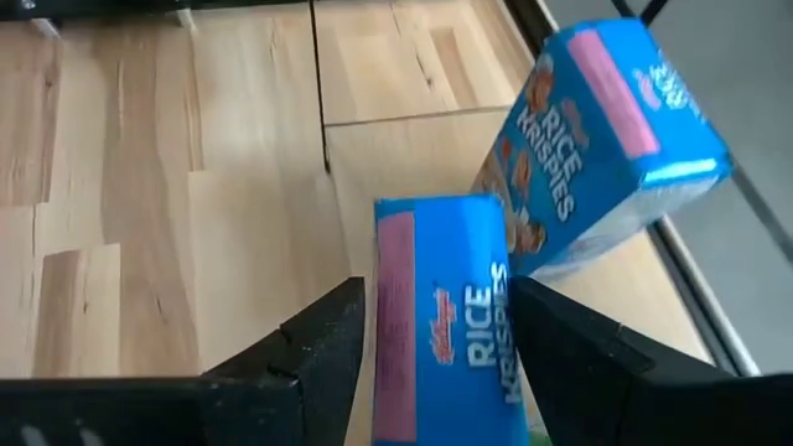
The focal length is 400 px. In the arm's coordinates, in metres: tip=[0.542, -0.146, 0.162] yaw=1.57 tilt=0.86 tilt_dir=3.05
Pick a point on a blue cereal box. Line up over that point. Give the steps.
Blue cereal box: pixel (607, 154)
Going straight down, the gripper lands at: (442, 291)
Offset right in the image ≈ 0.060 m
Offset up in the image ≈ 0.053 m
Image right, in the arm's axes = (cos(yaw), sin(yaw)) = (cos(1.57), sin(1.57)) = (0.001, 1.000)
Image up, in the arm's axes = (-sin(yaw), cos(yaw)) = (-1.000, 0.001)
Move = offset right × image right + offset up × image up = 0.060 × (0.001, 1.000) + 0.053 × (-1.000, 0.001) = (-0.053, 0.060) m
Goal = tip + move = (0.542, -0.146) + (-0.053, 0.060) = (0.489, -0.086) m
Distance to move = √((-0.053)² + 0.060²) = 0.080 m
Lined up already (within 0.02 m)? 0.080 ≥ 0.02, so no
